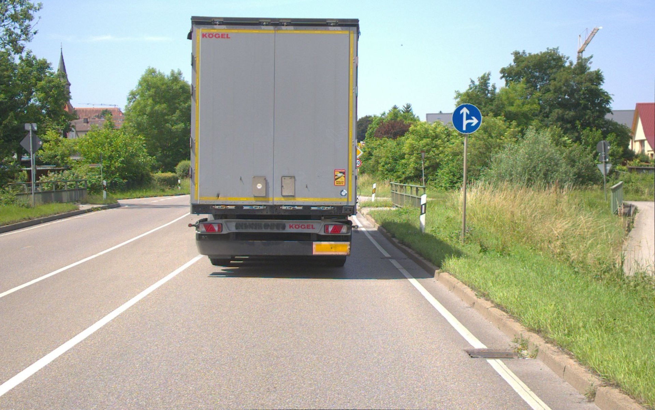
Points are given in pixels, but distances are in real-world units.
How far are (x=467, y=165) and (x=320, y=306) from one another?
6635 cm

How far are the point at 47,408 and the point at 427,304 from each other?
7425mm

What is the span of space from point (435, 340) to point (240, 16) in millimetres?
7616

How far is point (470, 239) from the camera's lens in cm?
2326

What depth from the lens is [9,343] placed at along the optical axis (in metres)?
10.9

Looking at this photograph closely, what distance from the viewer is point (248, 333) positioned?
1157 centimetres

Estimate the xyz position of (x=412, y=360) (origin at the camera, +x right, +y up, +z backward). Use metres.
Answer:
(0.74, -1.36, -10.00)

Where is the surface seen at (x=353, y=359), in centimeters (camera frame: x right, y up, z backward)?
(24, -134, -994)

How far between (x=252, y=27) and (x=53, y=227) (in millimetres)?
17597

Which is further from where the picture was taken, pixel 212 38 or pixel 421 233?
pixel 421 233

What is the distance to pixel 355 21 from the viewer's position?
17.3 meters

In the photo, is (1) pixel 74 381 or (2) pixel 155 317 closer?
(1) pixel 74 381

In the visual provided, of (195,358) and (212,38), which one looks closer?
(195,358)

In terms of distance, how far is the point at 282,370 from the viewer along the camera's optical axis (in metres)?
9.37

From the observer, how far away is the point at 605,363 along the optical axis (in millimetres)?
8438

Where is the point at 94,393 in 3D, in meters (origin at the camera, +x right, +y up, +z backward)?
(-1.65, -1.36, -8.35)

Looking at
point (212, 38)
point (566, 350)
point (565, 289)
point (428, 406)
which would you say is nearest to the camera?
point (428, 406)

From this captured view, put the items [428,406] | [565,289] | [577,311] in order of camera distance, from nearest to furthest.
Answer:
1. [428,406]
2. [577,311]
3. [565,289]

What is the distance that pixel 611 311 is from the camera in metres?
11.8

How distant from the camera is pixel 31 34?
185ft

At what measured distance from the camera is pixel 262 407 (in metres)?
7.96

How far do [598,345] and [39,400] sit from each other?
4.21 meters

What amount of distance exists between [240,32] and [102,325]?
6.50m
